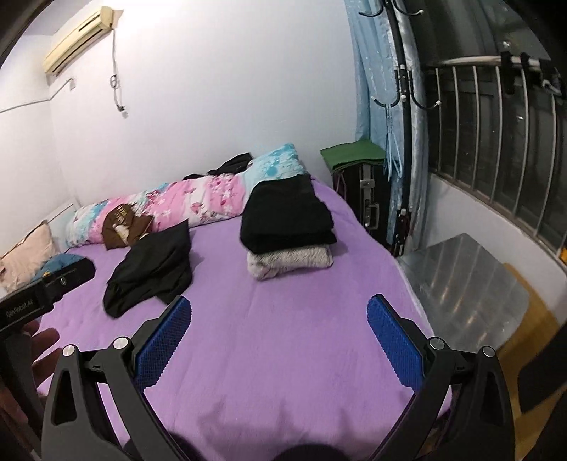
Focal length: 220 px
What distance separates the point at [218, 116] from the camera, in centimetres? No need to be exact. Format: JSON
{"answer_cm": 123}

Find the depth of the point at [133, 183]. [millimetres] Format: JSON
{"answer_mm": 1370}

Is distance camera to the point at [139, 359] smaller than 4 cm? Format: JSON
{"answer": false}

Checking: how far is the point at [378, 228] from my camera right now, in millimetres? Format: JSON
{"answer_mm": 1158}

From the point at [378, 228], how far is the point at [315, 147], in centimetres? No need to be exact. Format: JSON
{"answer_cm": 68}

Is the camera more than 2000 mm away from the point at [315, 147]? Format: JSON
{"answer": false}

